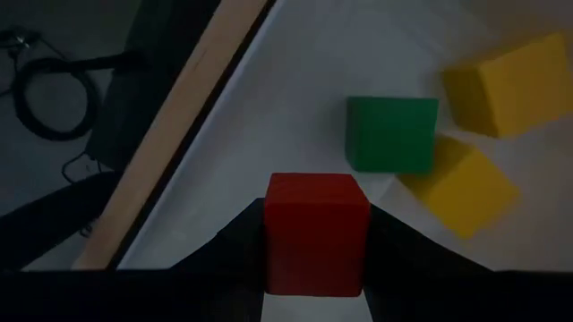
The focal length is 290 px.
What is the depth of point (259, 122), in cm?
14.2
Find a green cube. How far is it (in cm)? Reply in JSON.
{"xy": [390, 123], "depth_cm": 10.5}
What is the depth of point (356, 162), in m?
0.111
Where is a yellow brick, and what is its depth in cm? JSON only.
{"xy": [466, 191], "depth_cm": 11.5}
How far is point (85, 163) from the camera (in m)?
0.962
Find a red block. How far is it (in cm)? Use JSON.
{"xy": [317, 205], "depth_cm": 7.8}
